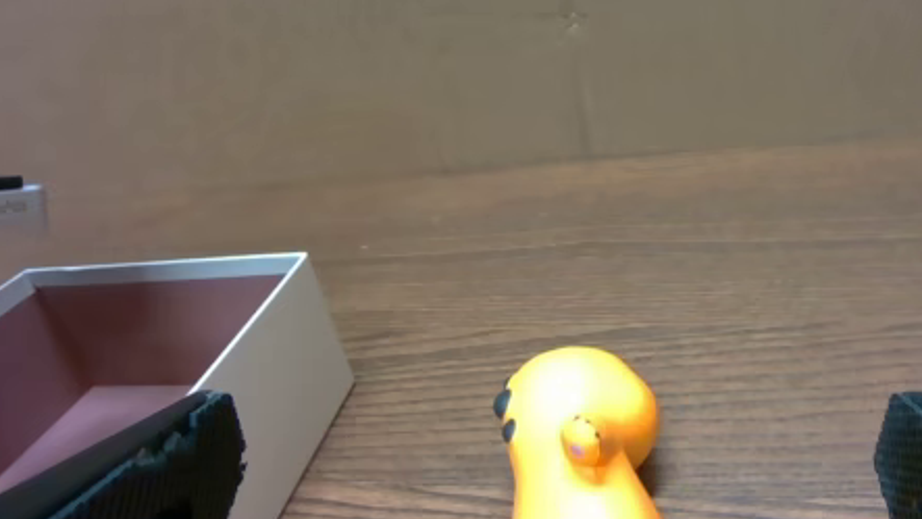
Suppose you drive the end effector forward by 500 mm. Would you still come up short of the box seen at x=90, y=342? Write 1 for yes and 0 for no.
0
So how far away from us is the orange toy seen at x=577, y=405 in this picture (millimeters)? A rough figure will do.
277 mm
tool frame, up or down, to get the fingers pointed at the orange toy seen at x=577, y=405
Down
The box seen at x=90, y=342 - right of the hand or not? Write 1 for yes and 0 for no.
0
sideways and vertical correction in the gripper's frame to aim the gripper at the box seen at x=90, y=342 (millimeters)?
Left: 287 mm, down: 191 mm
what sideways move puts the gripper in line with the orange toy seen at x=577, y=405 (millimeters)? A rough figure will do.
Right: 11 mm
